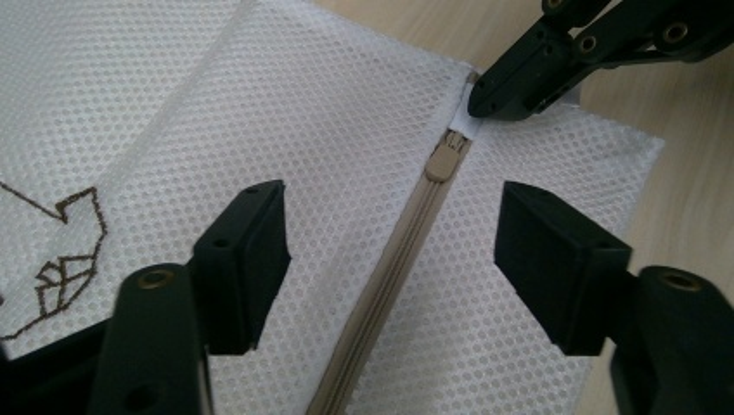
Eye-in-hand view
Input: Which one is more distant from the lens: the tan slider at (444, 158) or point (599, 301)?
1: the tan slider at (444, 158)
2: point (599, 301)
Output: 1
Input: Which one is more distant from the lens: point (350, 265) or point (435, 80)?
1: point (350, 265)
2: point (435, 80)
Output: 2
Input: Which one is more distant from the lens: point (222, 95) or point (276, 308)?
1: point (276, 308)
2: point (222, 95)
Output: 2
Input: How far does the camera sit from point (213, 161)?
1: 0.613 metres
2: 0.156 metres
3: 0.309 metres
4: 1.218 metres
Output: 2
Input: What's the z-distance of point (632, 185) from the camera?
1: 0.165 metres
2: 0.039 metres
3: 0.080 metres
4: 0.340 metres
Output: 1
